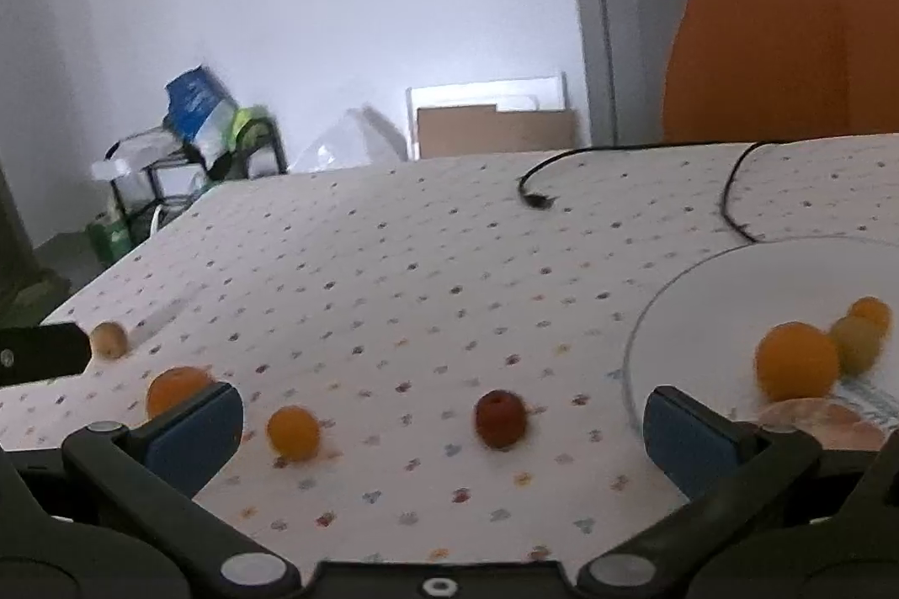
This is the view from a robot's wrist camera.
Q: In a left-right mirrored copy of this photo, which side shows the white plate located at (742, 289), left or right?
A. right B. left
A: B
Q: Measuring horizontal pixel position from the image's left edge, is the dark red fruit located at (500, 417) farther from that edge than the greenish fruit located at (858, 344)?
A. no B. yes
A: A
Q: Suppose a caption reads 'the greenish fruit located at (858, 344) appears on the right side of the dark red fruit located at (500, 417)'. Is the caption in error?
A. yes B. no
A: B
